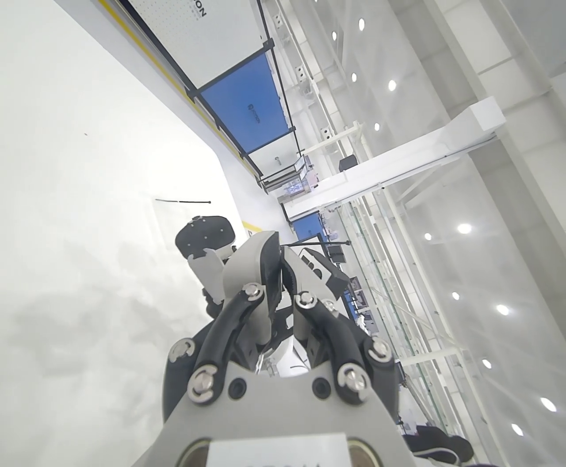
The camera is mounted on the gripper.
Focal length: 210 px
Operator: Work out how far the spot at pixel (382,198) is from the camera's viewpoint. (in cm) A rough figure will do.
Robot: 466 cm
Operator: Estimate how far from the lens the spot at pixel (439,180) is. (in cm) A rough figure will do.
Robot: 348 cm
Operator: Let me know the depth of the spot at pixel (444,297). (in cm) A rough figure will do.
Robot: 417 cm
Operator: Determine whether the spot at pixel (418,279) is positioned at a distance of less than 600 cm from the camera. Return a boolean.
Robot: true
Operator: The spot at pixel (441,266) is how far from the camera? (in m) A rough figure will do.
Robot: 4.00 m
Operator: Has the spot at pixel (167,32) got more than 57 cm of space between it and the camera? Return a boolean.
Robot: true
